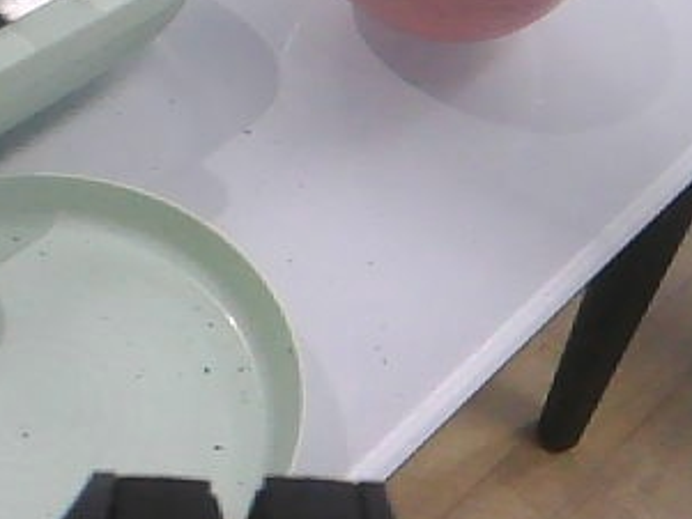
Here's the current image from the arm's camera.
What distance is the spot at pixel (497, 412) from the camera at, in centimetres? roughly 135 cm
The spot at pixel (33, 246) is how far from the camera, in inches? roughly 16 in
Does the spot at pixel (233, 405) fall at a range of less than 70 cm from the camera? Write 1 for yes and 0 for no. 1
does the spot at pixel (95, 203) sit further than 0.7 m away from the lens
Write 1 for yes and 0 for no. 0
